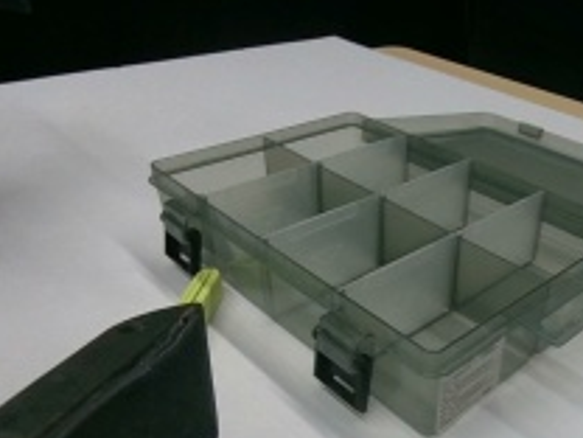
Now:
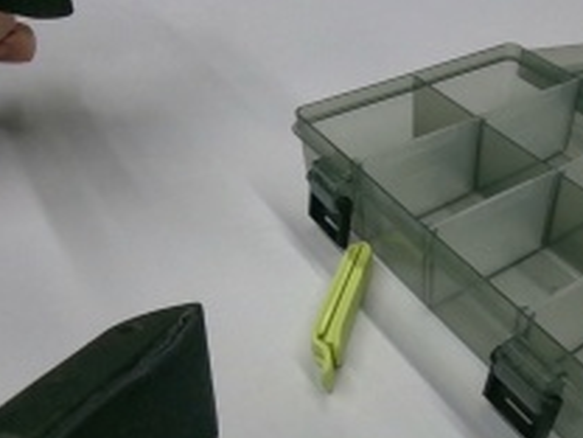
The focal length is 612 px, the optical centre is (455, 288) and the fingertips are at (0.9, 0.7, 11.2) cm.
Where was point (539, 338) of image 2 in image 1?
[351, 310]
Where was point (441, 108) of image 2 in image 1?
[287, 160]
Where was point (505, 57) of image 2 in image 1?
[349, 124]
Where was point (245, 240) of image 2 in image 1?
[101, 280]
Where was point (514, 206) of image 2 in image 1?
[343, 224]
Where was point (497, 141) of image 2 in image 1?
[335, 182]
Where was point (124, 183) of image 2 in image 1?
out of view
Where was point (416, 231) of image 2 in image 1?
[251, 244]
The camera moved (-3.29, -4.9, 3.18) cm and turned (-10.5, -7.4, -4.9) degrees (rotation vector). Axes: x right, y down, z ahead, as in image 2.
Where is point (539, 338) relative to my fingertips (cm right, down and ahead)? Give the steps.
In image 1: (351, 310)
Lens distortion: small
Without the rotation = (351, 310) rotated by (10.5, 7.4, 4.9) degrees = (434, 192)
Disparity in y = 192 - 338 = -146 px
Pixels from centre = 192 - 288 = -96 px
Depth = (focal length * move down - pixels from centre * move ahead) / disparity = (612 * (-4.9) - (-96) * 3.18) / (-146) = (-2998.8 - (-305.28)) / (-146) = -2693.52 / (-146) = 18.4 cm
Right of the camera = (x - centre x) * depth / focal length = (539 - 455) * 18.4 / 612 = 2.5 cm
Down from the camera = (y - centre y) * depth / focal length = (338 - 288) * 18.4 / 612 = 1.5 cm
Offset = (right, down, depth) - fingertips = (2.5, 1.5, 18.4) - (0.9, 0.7, 11.2) = (1.6, 0.8, 7.2) cm
Between the fingers? no
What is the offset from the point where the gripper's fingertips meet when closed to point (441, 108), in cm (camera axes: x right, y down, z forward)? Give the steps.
In image 1: (287, 160)
Lens distortion: small
Without the rotation = (287, 160) rotated by (10.5, 7.4, 4.9) degrees = (379, 31)
Disparity in y = 31 - 108 = -77 px
Pixels from centre = 31 - 288 = -257 px
Depth = (focal length * move down - pixels from centre * move ahead) / disparity = (612 * (-4.9) - (-257) * 3.18) / (-77) = (-2998.8 - (-817.26)) / (-77) = -2181.54 / (-77) = 28.3 cm
Right of the camera = (x - centre x) * depth / focal length = (441 - 455) * 28.3 / 612 = -0.6 cm
Down from the camera = (y - centre y) * depth / focal length = (108 - 288) * 28.3 / 612 = -8.3 cm
Offset = (right, down, depth) - fingertips = (-0.6, -8.3, 28.3) - (0.9, 0.7, 11.2) = (-1.5, -9.0, 17.1) cm
Between the fingers? no
